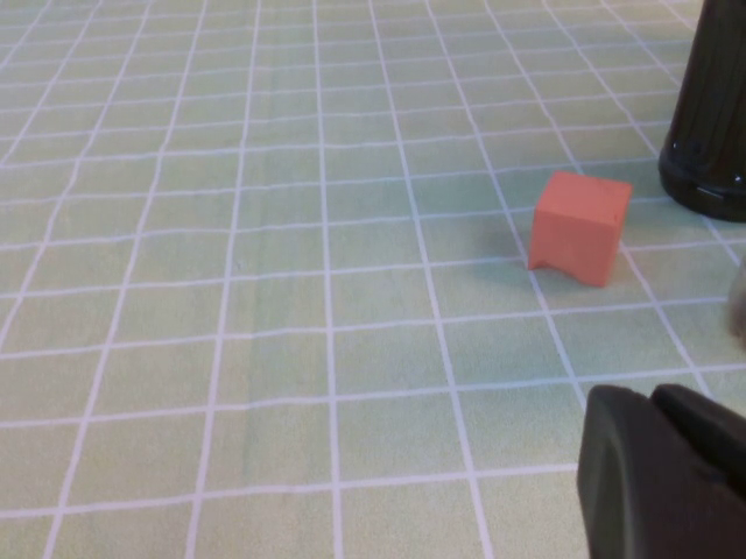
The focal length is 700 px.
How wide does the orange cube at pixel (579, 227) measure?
In reality, the orange cube at pixel (579, 227) is 3.7 cm wide.

